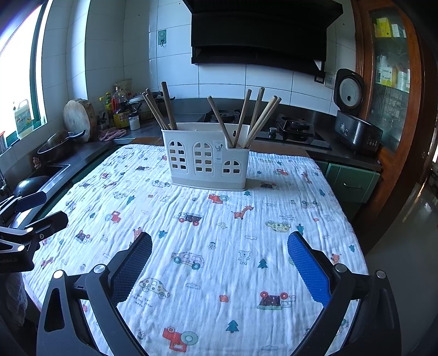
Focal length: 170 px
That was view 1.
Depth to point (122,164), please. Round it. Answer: 52 centimeters
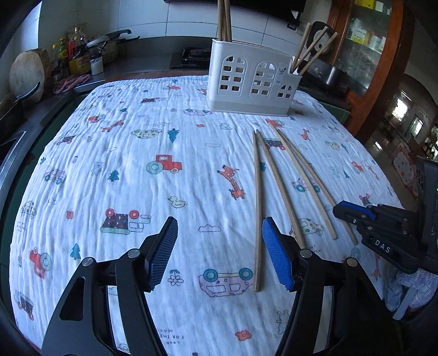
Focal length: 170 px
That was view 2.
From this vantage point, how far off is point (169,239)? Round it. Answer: 9 centimeters
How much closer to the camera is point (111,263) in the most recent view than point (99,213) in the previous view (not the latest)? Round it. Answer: 26 centimeters
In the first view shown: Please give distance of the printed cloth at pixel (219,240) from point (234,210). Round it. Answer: 8 centimeters
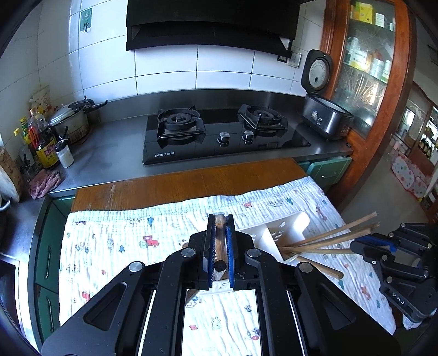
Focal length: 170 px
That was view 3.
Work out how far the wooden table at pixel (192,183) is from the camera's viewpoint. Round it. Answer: 48 centimeters
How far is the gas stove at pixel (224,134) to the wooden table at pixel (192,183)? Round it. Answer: 28 centimeters
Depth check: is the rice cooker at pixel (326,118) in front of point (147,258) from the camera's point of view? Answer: no
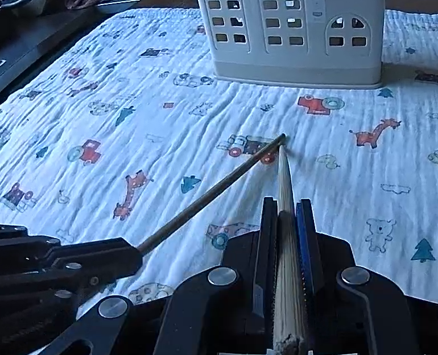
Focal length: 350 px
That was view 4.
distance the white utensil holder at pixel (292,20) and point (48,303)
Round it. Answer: 30 centimeters
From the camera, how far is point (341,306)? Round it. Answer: 8 centimeters
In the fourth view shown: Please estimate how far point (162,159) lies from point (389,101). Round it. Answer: 22 centimeters
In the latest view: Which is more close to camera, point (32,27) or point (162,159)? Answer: point (162,159)
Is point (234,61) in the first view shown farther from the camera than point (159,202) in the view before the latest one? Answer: yes
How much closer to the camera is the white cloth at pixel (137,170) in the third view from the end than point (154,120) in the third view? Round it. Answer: 58 centimeters
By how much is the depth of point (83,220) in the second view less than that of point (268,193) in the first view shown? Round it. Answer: 26 centimeters
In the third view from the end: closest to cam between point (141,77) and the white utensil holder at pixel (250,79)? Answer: the white utensil holder at pixel (250,79)
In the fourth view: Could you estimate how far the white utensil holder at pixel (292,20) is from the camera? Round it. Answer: 30 centimeters
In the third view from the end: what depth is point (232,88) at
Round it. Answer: 29 centimeters
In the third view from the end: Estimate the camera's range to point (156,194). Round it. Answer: 18 centimeters
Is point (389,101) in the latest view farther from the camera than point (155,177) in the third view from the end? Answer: yes
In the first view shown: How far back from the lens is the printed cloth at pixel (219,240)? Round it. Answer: 28 centimeters
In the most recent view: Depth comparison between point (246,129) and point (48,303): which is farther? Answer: point (246,129)
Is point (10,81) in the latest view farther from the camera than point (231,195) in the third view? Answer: yes
